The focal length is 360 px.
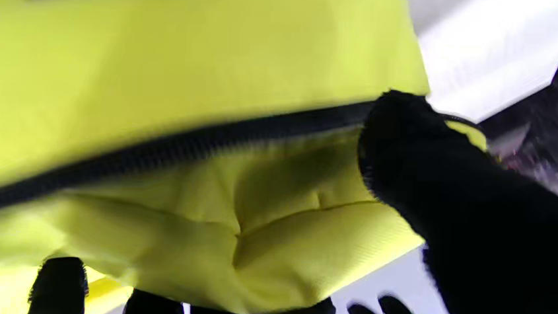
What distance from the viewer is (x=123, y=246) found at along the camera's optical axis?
0.093 m

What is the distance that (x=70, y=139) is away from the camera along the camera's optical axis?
8.8 centimetres

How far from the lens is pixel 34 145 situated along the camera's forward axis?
0.282 ft

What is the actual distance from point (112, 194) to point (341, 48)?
0.081 metres

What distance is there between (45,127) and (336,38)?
8.8 centimetres

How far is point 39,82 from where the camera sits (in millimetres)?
87

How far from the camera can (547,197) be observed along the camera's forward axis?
0.208ft

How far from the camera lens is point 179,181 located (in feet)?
0.323

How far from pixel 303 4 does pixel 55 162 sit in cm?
8.5

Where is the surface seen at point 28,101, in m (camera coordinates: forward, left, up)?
(0.086, 0.065, 0.014)

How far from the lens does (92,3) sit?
90 mm

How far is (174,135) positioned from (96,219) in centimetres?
3.0

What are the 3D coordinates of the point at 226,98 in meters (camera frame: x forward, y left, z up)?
(0.101, 0.015, 0.017)

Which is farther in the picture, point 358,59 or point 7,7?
point 358,59

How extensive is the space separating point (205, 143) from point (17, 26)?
5.8cm

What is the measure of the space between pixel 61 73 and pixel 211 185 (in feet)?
0.165

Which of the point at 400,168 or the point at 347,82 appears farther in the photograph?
the point at 347,82

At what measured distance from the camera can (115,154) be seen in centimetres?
9.1

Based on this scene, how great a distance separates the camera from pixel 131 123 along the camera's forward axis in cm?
9.3

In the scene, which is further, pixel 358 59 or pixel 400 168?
pixel 358 59

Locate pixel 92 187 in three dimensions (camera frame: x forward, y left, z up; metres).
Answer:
(0.089, 0.049, -0.008)
